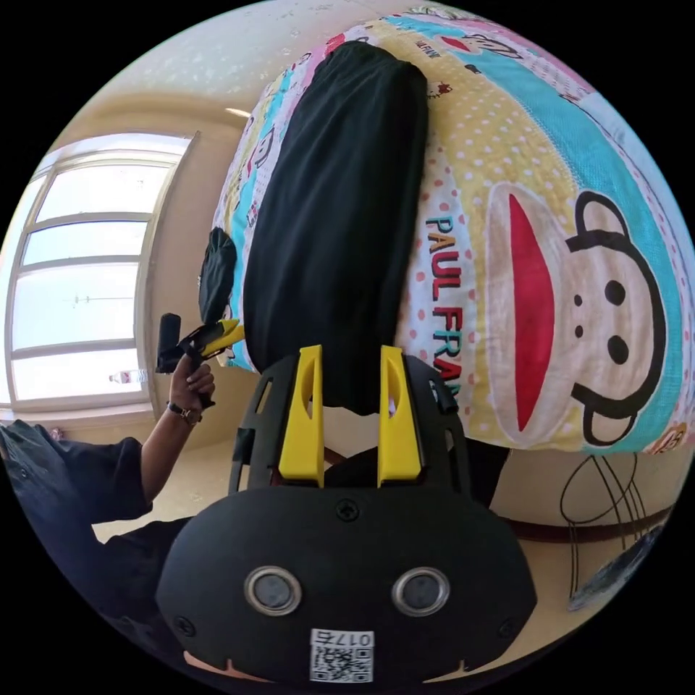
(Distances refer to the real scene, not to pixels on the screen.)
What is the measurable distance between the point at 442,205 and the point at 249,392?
1.566 metres

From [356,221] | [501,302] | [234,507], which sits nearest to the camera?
[234,507]

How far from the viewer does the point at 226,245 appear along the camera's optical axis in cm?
45.8

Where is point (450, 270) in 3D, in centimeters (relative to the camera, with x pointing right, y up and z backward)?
(7.7, 6.2, -12.9)

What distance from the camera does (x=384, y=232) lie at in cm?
15.1

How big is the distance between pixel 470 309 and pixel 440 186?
0.106 meters

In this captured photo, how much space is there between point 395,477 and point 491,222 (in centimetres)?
16.6

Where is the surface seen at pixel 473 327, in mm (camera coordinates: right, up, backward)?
(91, 20, -126)

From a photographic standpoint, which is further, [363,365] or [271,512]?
[363,365]

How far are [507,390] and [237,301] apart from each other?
0.531 meters

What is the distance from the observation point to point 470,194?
0.107 metres

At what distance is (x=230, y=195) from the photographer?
51.7cm

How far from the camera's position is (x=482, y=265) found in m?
0.114

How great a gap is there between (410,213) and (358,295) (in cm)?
8.4

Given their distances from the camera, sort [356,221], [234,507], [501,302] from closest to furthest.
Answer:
1. [234,507]
2. [501,302]
3. [356,221]

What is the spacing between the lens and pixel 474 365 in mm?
131

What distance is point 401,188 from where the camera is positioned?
136mm

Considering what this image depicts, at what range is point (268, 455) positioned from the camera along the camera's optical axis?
0.065 meters

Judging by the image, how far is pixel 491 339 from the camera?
0.390ft

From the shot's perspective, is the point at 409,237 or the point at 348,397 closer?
the point at 409,237

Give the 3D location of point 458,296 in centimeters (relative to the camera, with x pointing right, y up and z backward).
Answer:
(8.2, 4.2, -12.9)

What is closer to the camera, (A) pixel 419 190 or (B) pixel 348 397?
(A) pixel 419 190

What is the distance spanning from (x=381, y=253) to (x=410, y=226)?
34mm
